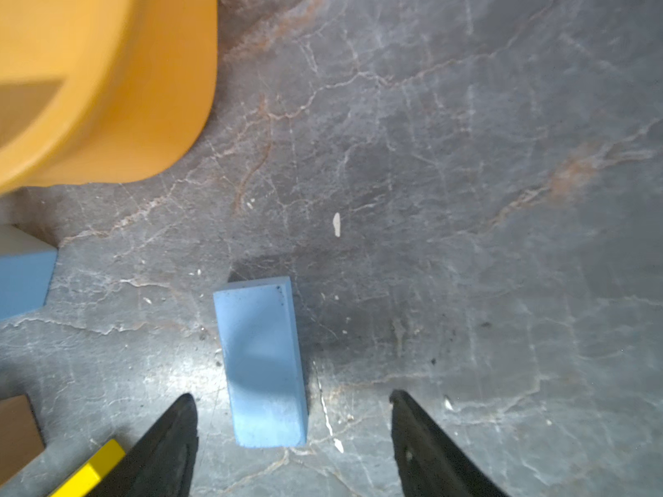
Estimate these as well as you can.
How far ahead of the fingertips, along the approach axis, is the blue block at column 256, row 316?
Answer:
0.8 inches
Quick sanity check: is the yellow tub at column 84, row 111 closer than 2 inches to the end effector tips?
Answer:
Nope
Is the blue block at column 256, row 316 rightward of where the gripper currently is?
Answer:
Nope
